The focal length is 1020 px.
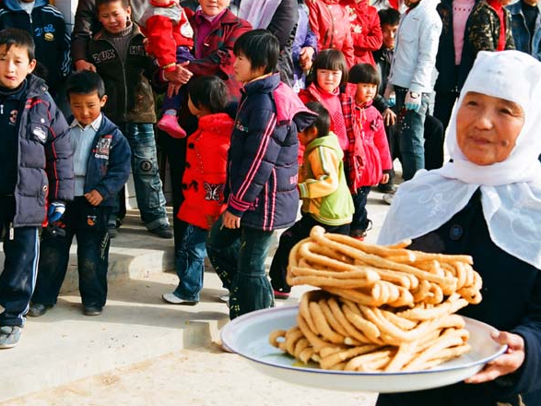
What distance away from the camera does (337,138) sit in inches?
281

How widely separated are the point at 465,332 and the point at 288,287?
171 inches

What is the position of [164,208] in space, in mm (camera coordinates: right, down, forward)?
(-789, 38, 7593)

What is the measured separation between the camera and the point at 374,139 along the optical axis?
787cm

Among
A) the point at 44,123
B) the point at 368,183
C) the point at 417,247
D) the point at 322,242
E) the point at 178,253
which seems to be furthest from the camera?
the point at 368,183

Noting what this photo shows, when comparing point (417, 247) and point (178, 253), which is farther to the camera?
point (178, 253)

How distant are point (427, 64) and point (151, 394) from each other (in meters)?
4.70

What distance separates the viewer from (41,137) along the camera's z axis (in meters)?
5.32

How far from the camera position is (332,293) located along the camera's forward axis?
2.22m

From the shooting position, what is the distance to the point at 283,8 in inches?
280

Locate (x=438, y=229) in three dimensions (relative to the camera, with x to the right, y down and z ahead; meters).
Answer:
(0.43, 0.07, 2.63)

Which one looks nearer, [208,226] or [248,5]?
[208,226]

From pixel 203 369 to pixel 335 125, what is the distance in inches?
101

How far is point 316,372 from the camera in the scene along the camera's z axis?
2041mm

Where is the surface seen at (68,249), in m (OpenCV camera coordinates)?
(-1.19, 0.27, 6.02)

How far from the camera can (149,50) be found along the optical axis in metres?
6.97

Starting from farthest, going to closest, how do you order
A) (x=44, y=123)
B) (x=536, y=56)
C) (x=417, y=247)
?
(x=536, y=56) → (x=44, y=123) → (x=417, y=247)

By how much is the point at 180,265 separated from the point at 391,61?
401 centimetres

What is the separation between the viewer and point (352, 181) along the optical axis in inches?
295

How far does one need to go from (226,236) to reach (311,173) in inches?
34.3

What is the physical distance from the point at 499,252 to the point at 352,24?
6340 millimetres

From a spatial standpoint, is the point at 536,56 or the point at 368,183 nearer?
the point at 368,183

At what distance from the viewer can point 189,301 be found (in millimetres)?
6312
